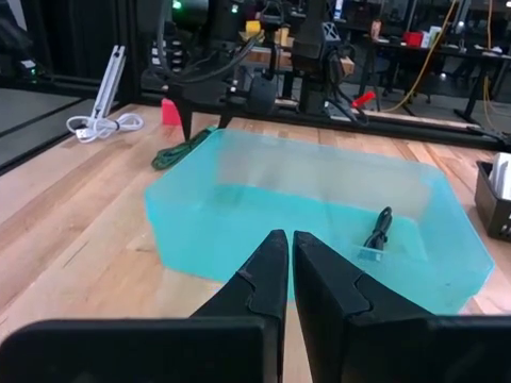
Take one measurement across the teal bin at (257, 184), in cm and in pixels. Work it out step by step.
Actual span ≈ 25.0 cm
Edges: (146, 192), (484, 248)
Span in pixels = √((484 - 146)² + (248 - 192)²) = 343 px
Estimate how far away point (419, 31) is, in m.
3.50
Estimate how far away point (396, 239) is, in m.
0.36
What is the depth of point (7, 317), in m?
0.23
